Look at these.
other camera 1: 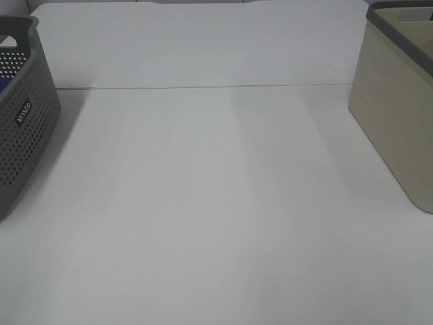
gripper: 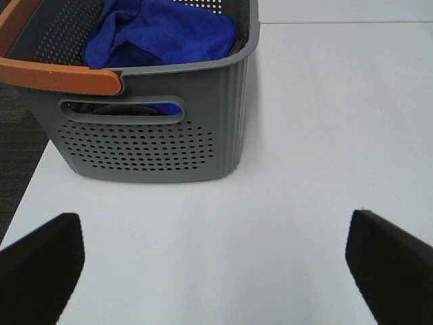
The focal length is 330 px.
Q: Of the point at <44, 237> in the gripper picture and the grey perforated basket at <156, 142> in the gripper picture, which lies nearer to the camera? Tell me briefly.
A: The point at <44, 237> in the gripper picture, by the look of it.
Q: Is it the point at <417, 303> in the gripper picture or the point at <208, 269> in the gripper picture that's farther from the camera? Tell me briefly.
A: The point at <208, 269> in the gripper picture lies farther out.
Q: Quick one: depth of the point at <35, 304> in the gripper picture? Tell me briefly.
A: Close to 9 centimeters.
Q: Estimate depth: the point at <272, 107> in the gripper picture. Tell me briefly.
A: Looks like 53 centimeters.
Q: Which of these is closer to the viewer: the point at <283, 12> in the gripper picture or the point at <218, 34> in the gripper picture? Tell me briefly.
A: The point at <218, 34> in the gripper picture is closest.
